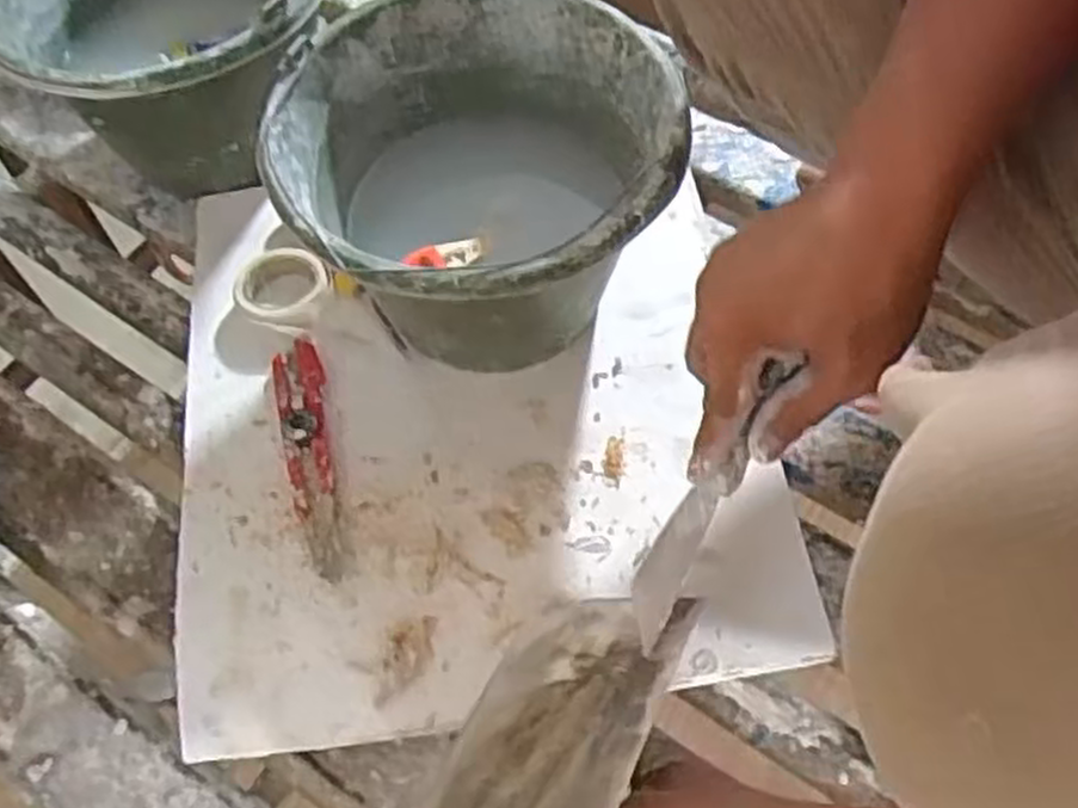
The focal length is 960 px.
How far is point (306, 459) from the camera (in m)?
0.62
